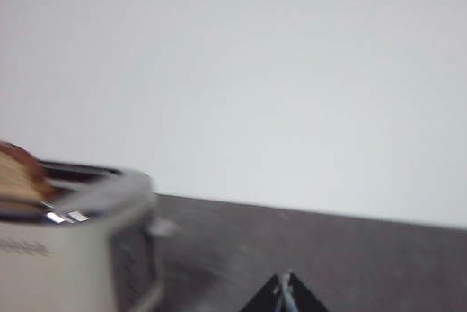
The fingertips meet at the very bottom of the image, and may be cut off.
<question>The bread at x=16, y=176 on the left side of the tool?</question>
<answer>yes</answer>
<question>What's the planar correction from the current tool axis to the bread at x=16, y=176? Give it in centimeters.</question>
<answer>left by 26.6 / down by 4.7</answer>
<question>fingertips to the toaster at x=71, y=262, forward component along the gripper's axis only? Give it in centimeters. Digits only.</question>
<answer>23.3</answer>
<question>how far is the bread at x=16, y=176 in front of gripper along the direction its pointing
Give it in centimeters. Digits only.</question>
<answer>28.4</answer>
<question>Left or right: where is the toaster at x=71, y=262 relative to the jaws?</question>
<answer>left</answer>
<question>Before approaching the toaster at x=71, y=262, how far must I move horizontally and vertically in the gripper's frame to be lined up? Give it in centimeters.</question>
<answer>left by 19.9 / down by 11.5</answer>
